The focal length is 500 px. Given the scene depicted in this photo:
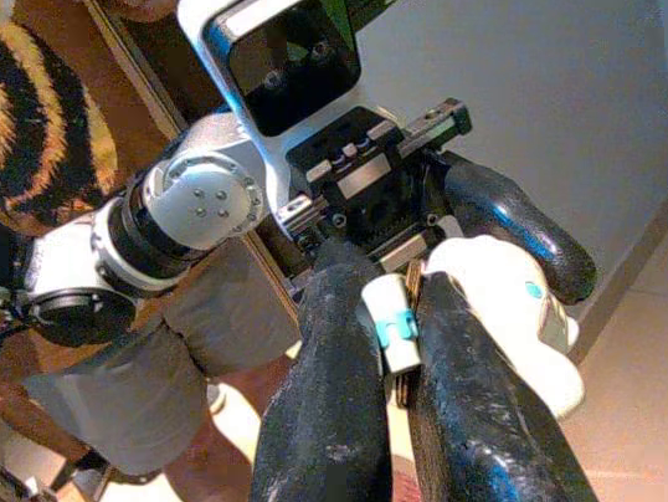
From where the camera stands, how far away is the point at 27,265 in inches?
11.26

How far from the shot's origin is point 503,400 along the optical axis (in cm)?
6.3

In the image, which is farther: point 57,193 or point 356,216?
point 57,193

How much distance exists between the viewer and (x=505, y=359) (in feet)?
0.233

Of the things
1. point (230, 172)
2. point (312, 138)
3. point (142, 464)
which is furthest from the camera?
point (142, 464)

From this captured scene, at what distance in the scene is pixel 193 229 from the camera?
26.8 cm

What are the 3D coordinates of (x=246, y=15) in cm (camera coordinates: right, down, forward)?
(-2.4, -6.3, 13.7)

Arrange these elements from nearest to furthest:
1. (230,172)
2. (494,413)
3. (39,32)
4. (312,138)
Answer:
1. (494,413)
2. (312,138)
3. (230,172)
4. (39,32)

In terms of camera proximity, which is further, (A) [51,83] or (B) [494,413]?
(A) [51,83]

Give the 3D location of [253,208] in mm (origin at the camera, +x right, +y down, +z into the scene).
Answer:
(-42, -22, 262)

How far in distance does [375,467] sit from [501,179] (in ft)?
0.385

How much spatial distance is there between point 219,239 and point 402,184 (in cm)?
13.6

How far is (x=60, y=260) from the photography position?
28.7 cm

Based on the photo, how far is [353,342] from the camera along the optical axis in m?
0.076

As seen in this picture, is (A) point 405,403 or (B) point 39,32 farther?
(B) point 39,32

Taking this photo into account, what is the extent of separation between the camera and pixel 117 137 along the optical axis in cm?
58.7

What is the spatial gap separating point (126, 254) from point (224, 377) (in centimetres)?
60.4

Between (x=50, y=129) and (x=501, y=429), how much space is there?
0.601 metres

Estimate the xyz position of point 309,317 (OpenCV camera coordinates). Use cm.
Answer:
(-0.4, 1.1, 8.5)

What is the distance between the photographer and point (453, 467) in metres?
0.059

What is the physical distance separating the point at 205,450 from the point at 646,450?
783 mm

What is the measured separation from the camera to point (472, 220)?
0.160 m
